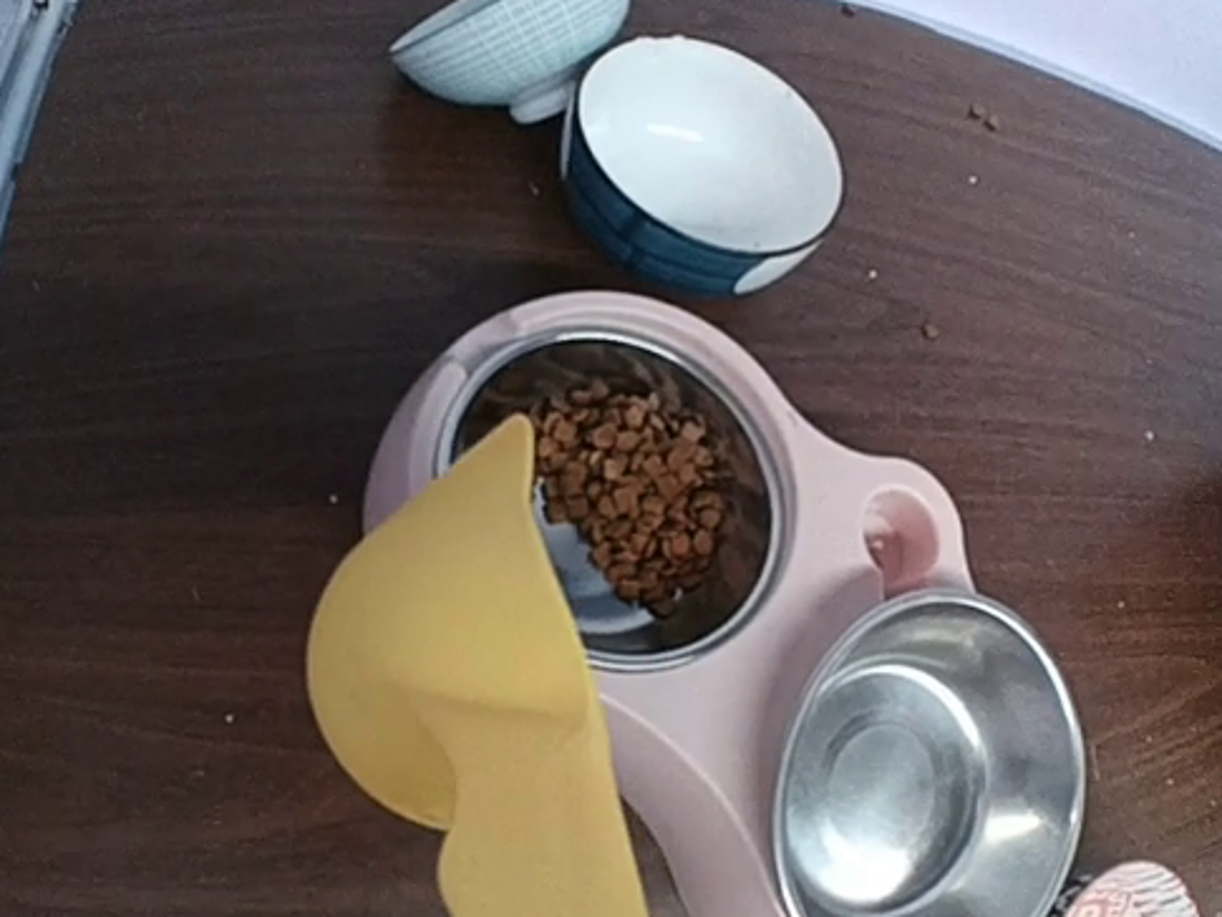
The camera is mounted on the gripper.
- farther object (the kibble at (633, 472) | the yellow scoop at (454, 699)): kibble
- 3D distance between the yellow scoop at (454, 699) and the kibble at (633, 472) (centimetres): 19.0
- width of the kibble at (633, 472) in scene (centimetres): 8.1
